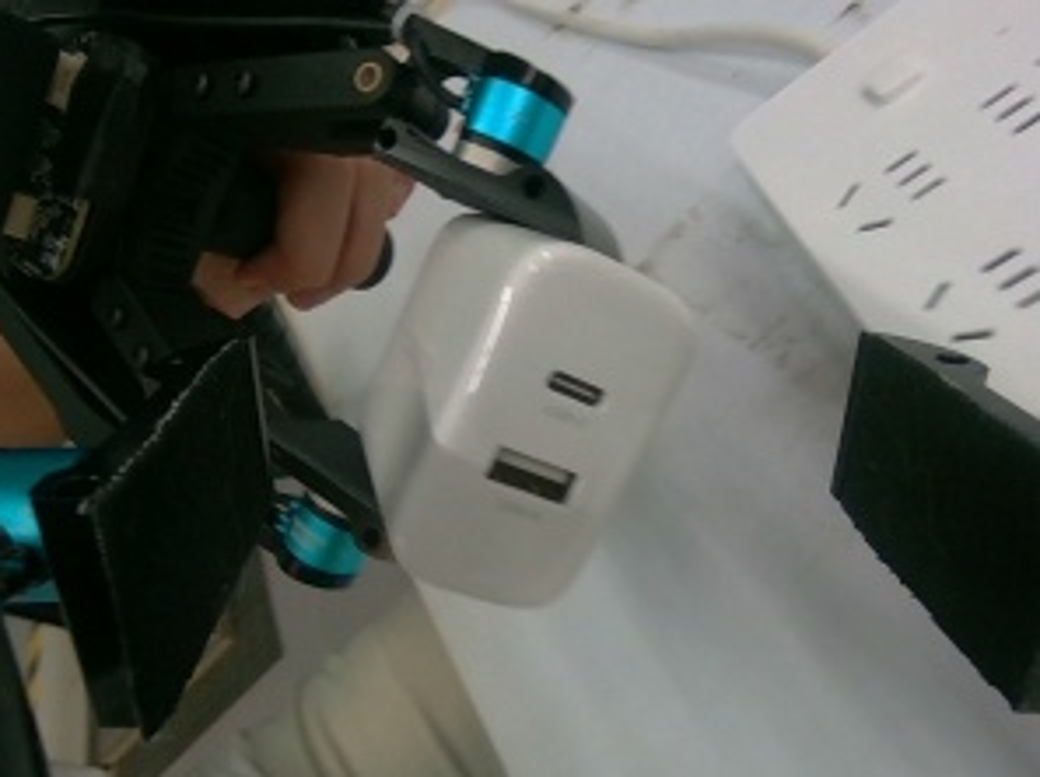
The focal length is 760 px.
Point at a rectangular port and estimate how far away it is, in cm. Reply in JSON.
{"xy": [527, 474], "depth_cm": 10.0}
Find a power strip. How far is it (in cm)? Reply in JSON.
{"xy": [992, 162], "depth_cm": 18.1}
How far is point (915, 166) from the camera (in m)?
0.19
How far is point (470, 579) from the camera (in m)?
0.11
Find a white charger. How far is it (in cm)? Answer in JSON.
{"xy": [541, 344], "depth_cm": 9.6}
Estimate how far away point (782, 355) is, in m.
0.23
